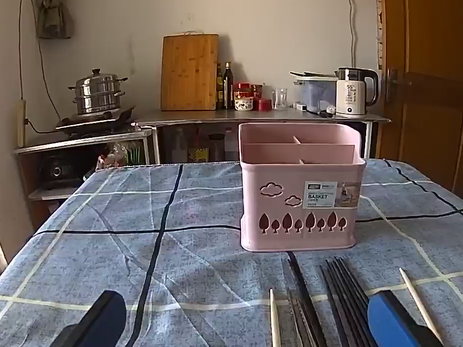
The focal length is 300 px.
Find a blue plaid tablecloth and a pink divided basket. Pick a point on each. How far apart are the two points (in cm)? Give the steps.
Blue plaid tablecloth: at (176, 262), depth: about 34.2 cm
Pink divided basket: at (299, 208), depth: about 35.2 cm
Gap in the image plane: about 15.7 cm
Depth gap = 35.2 - 34.2 = 1.0 cm
Straight-line distance = sqrt(gap in the image plane^2 + depth gap^2) = sqrt(15.7^2 + 1.0^2) = 15.7 cm
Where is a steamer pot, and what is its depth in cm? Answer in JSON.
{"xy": [97, 94], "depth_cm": 126.6}
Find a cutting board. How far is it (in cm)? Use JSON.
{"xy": [190, 72], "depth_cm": 153.0}
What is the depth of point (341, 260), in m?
0.34
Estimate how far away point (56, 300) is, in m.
0.27
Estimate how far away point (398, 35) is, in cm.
124.6
